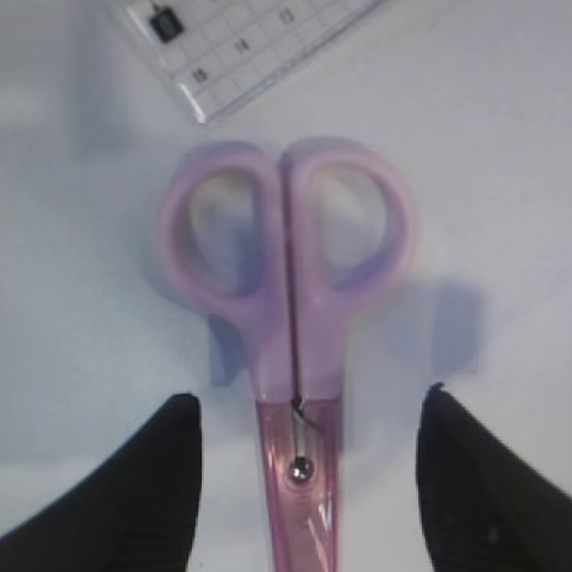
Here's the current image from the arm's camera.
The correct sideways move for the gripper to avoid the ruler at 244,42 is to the right.
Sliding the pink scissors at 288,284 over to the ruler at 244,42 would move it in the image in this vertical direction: up.
